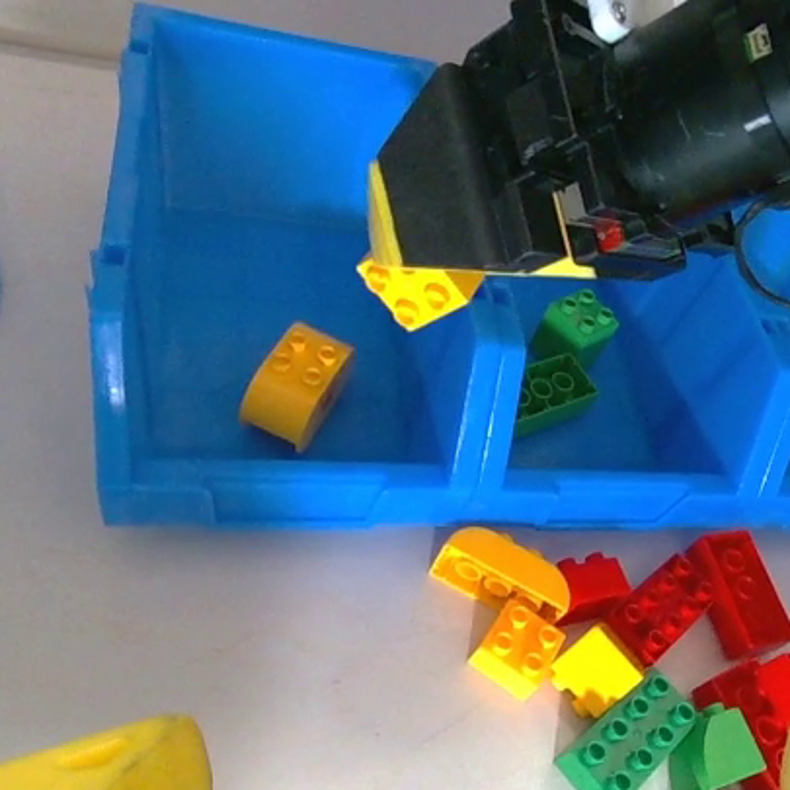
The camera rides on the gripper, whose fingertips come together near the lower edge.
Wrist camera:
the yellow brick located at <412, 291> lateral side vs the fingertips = left
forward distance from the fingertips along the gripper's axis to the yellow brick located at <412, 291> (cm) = 20.2
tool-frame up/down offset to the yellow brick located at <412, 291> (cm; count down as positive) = -1.0
